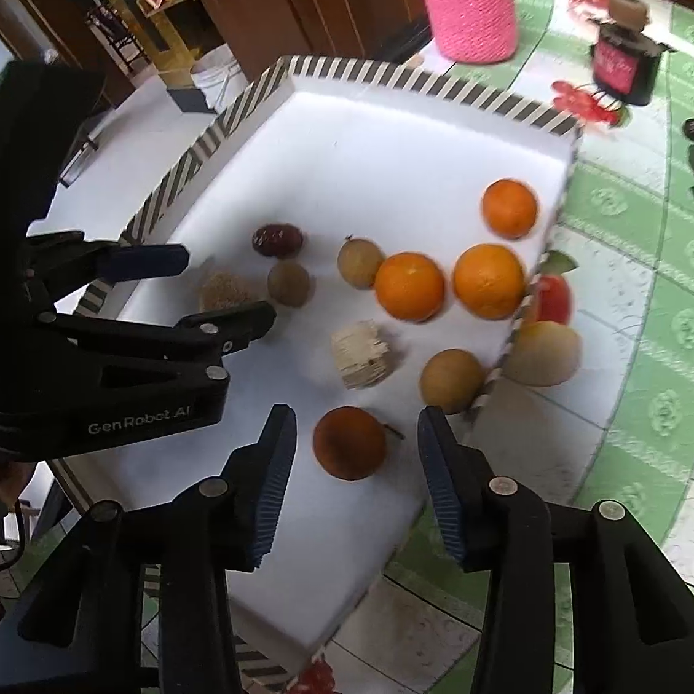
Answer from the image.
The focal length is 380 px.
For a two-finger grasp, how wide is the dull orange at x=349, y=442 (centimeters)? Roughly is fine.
I'd estimate 3cm.

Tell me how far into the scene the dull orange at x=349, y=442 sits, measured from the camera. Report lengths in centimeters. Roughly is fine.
14cm.

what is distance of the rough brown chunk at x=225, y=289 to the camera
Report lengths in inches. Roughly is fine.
I'd say 7in.

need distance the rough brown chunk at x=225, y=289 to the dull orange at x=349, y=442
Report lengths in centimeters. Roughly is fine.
10cm or so.

